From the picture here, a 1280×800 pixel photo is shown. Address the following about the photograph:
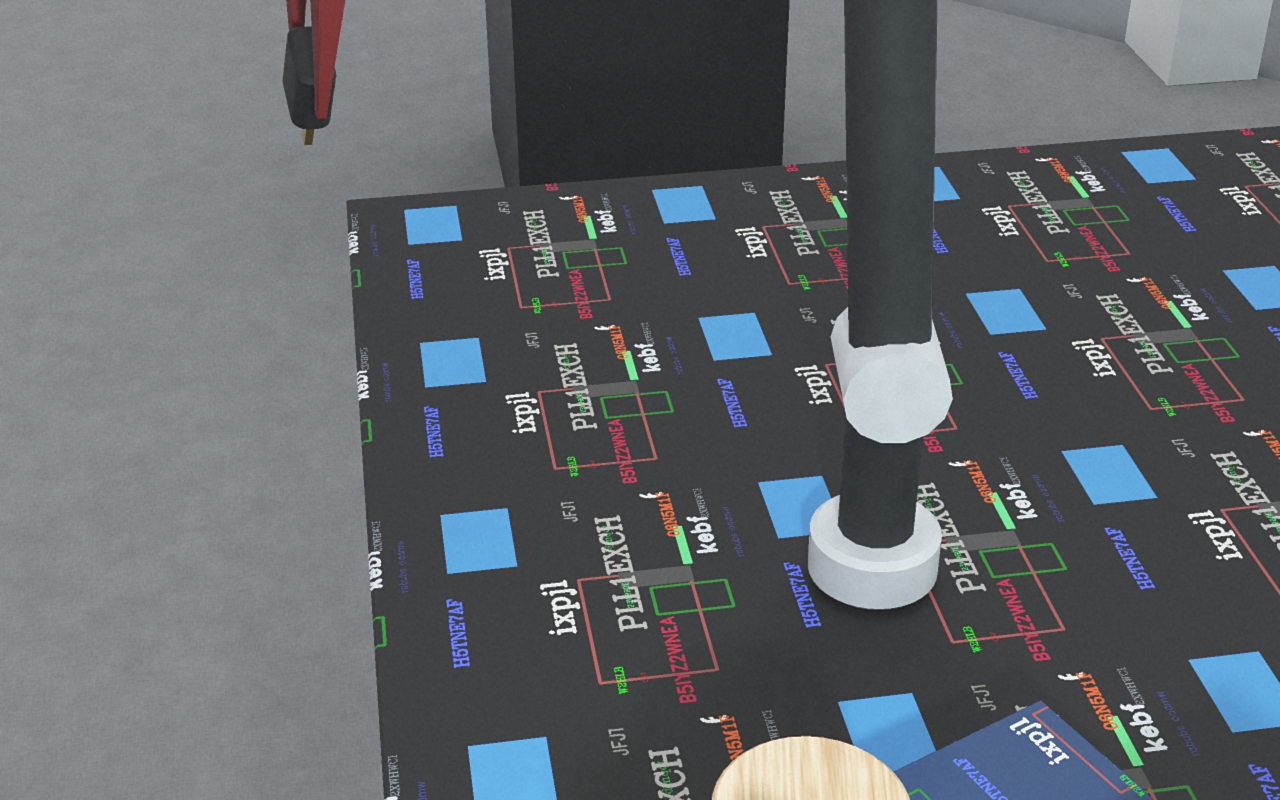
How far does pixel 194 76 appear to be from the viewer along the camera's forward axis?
3856 millimetres

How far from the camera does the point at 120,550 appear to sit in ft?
8.313

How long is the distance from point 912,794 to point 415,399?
504 mm

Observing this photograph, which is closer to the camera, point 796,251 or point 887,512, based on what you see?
point 887,512

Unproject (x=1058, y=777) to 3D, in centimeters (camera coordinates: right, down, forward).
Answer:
(19.3, 17.4, 83.4)

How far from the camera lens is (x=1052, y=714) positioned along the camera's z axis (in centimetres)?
86.8

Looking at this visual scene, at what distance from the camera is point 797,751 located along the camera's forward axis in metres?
0.729

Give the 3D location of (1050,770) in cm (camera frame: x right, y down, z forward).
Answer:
(19.0, 17.2, 83.8)

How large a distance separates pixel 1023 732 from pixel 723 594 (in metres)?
0.232

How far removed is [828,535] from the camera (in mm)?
1030

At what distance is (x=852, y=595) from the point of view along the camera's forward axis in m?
1.024

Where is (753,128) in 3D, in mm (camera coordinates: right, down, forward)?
(193, -462, 3074)

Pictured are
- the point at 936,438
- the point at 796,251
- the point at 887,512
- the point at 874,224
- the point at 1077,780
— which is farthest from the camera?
the point at 796,251

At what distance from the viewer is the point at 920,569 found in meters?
1.018

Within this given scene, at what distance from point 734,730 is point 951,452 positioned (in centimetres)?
29.0

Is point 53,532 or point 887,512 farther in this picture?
point 53,532

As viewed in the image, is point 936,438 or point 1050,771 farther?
point 936,438

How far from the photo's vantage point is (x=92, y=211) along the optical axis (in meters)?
3.358

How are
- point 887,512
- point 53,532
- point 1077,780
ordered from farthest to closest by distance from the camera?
point 53,532
point 887,512
point 1077,780

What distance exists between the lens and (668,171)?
3.094 meters

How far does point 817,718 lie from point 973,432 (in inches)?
11.37

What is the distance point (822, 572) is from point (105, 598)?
1.650 m

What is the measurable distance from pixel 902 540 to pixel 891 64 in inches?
11.52
